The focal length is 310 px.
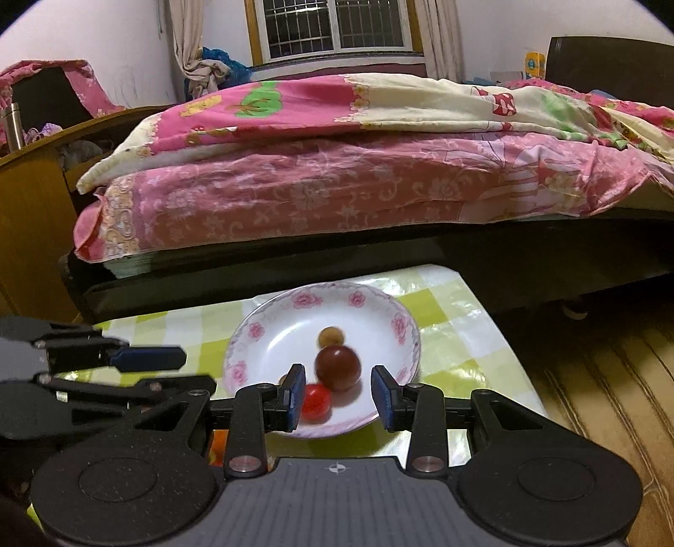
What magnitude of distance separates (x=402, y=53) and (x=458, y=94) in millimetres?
2566

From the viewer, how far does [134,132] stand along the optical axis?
419mm

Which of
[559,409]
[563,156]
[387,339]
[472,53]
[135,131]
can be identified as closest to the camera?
[387,339]

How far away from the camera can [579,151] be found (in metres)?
0.35

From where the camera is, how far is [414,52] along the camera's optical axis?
2.09 meters

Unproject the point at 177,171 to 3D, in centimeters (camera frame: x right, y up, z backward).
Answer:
(-21.0, 16.2, -34.1)

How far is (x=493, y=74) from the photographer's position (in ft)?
6.78

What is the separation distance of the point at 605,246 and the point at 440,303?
37.9 cm

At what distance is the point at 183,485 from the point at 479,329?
1.022 feet

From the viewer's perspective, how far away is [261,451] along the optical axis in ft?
0.20

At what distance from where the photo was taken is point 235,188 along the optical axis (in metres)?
0.34

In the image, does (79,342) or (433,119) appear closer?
(79,342)

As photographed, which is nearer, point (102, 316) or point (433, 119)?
point (433, 119)

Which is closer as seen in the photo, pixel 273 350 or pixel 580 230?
pixel 273 350

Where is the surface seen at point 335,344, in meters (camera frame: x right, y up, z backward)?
(-0.004, -0.041, -0.263)

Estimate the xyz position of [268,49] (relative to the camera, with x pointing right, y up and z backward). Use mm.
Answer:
(-637, 2197, -2075)

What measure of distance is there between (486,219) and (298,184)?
0.784 feet

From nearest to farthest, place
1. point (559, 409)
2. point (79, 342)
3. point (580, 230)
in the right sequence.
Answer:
point (79, 342) < point (580, 230) < point (559, 409)

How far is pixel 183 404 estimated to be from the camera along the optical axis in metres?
0.08

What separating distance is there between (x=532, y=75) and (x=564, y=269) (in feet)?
7.19

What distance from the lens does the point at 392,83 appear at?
0.37 meters

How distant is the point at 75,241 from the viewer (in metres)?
0.34

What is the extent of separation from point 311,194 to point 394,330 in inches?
7.04
